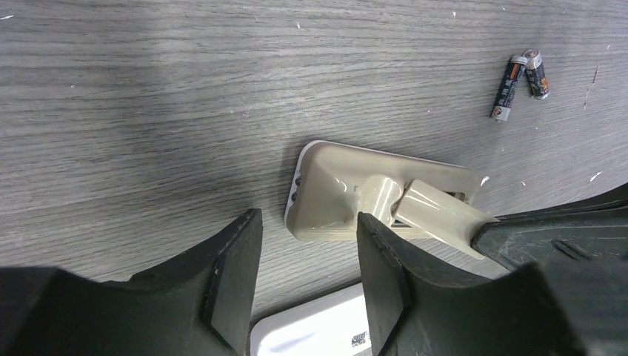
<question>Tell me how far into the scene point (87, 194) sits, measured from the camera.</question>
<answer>about 4.5 in</answer>
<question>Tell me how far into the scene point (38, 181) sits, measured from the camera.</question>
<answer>about 4.2 in</answer>
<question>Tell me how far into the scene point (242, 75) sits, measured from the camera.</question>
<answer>about 5.0 in</answer>
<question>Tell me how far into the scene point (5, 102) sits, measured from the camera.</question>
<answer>about 3.7 in</answer>
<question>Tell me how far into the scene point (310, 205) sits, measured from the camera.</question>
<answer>about 5.8 in</answer>
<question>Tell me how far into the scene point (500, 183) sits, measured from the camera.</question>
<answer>about 10.4 in</answer>
